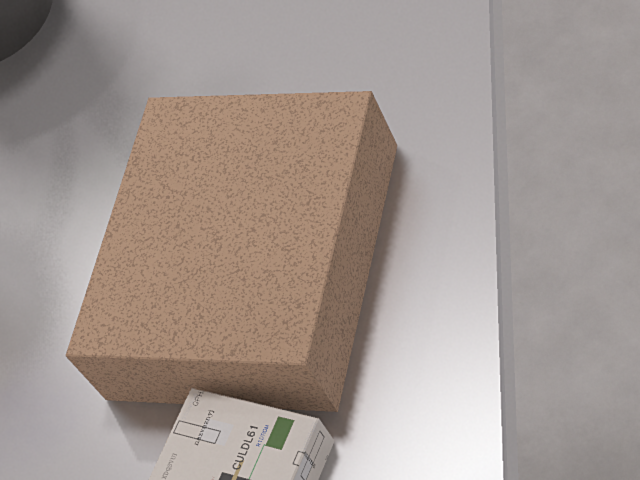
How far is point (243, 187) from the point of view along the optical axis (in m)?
0.875

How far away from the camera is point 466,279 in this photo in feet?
2.822

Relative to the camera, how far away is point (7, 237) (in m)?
0.983

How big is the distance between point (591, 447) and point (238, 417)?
3.172 ft

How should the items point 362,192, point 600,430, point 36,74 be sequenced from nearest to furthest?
1. point 362,192
2. point 36,74
3. point 600,430

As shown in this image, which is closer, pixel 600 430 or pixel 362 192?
pixel 362 192

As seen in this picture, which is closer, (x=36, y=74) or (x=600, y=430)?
(x=36, y=74)

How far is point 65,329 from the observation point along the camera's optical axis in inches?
36.59

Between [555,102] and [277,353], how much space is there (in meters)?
1.244

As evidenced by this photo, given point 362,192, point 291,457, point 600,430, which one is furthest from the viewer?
point 600,430

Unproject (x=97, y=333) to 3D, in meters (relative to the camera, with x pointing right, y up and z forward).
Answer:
(-0.117, -0.049, 0.852)

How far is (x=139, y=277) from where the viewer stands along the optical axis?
0.864 m

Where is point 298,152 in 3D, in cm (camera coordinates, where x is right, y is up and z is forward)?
(-1.2, 4.7, 87.6)

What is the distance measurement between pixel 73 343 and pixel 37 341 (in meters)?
0.084

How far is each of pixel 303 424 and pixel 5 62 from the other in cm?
38.8

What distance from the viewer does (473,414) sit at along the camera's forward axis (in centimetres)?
81.5

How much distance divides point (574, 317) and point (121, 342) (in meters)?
1.050

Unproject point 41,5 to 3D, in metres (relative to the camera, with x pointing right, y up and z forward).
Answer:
(-0.184, 0.155, 1.070)

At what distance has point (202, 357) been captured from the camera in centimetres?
82.2

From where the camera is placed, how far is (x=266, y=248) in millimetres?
847

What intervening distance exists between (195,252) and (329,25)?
0.205 meters

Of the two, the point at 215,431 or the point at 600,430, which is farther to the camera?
the point at 600,430

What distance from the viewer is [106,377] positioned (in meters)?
0.865
